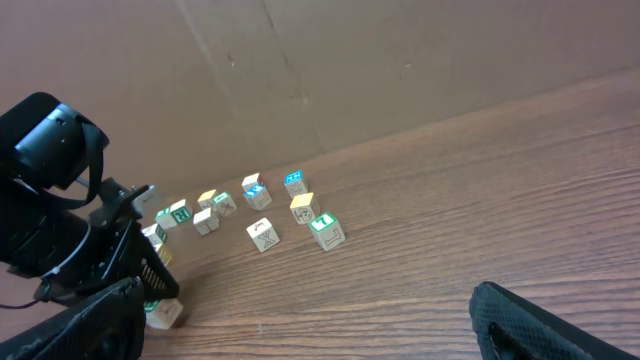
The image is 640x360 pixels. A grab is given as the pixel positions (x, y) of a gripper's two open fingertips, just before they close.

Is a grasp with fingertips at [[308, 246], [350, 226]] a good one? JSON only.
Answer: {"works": true}

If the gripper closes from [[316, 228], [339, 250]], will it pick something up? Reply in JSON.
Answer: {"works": true}

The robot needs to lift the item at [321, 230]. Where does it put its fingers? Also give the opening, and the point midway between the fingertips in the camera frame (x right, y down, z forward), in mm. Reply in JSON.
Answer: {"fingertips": [[299, 243], [362, 230]], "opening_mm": 84, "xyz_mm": [16, 72, 400]}

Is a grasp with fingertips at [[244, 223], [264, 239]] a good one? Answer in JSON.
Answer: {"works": false, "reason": "finger_hits_object"}

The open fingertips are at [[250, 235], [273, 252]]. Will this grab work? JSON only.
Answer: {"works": true}

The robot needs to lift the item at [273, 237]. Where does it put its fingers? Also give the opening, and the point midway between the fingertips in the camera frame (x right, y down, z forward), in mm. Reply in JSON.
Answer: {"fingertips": [[250, 250], [282, 229]], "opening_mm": 51, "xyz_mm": [-70, 85, 449]}

